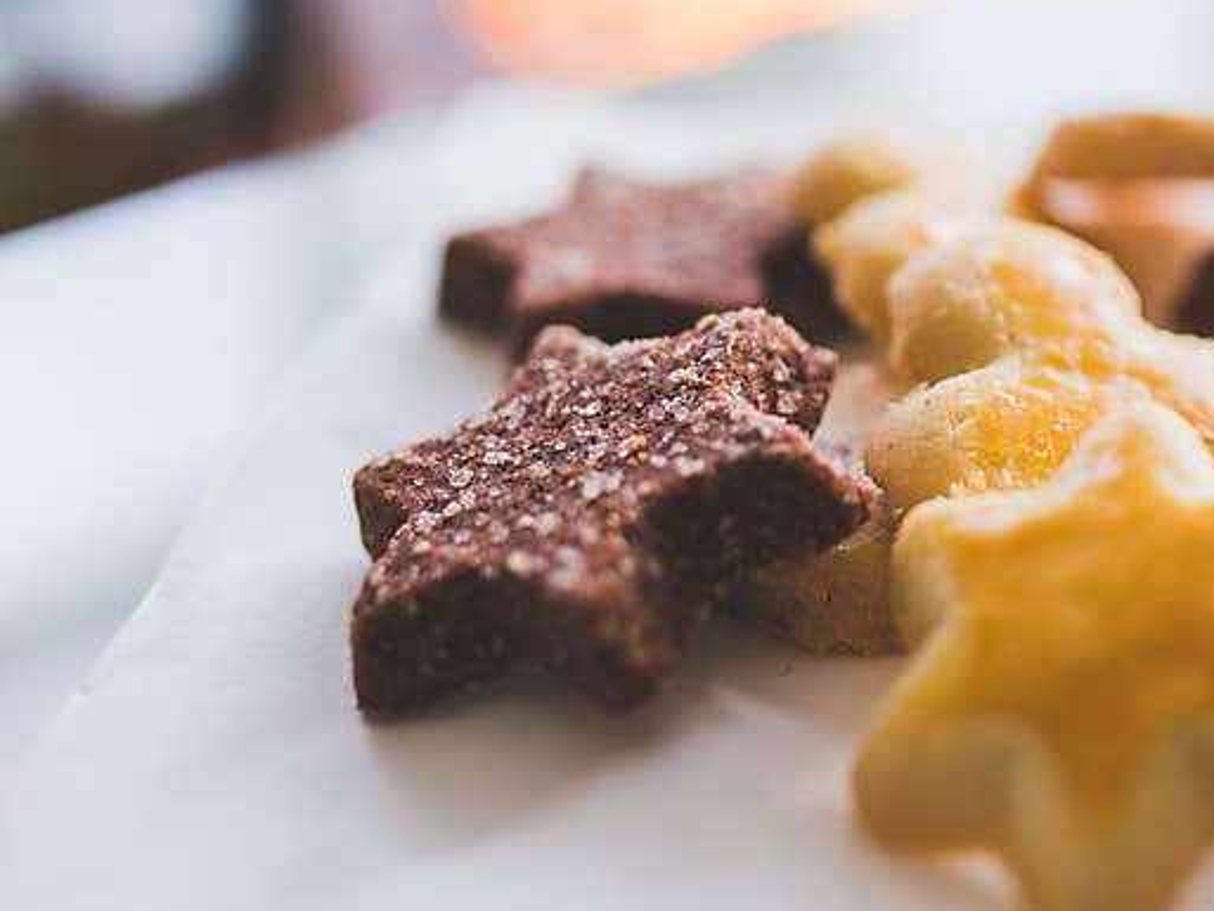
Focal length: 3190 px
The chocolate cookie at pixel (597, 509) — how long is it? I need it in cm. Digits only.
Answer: 4.8
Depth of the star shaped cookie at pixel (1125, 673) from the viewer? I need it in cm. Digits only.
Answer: 25.7
